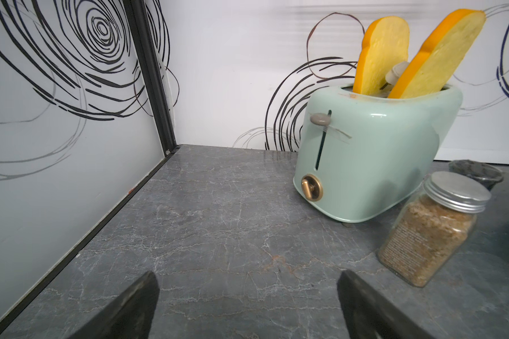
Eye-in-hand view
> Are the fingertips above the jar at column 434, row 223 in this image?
no
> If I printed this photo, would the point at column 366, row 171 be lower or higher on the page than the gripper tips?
higher
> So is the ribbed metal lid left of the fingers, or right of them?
right
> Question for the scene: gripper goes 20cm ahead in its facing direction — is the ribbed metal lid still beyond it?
no
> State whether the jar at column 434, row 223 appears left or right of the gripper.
right
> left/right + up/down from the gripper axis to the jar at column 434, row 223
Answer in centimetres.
right: 17.6 / down: 3.2
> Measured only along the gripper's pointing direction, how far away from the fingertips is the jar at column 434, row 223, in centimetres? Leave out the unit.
7.5
